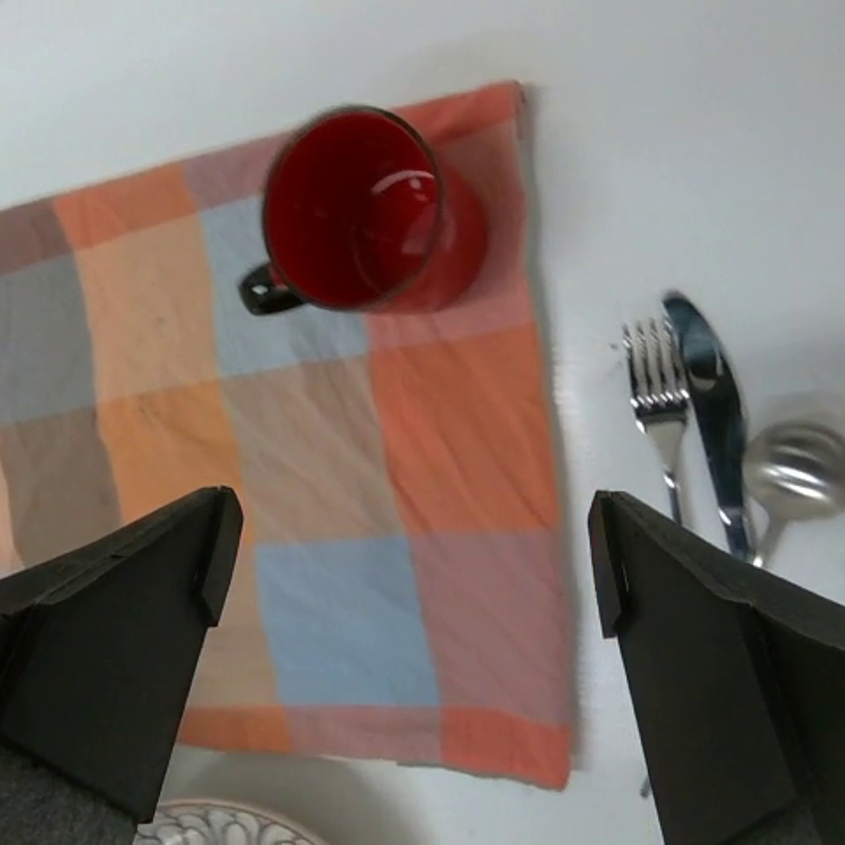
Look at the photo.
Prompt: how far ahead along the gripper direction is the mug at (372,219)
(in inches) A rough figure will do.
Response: Close to 10in.

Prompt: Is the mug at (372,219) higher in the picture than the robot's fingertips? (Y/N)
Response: Y.

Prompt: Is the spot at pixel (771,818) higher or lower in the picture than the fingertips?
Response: In the picture, the spot at pixel (771,818) appears lower than the fingertips.

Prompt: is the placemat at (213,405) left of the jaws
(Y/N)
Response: Y.

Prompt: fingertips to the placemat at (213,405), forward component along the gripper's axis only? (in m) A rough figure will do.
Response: Roughly 0.20m.

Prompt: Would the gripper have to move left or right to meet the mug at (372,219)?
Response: Left.

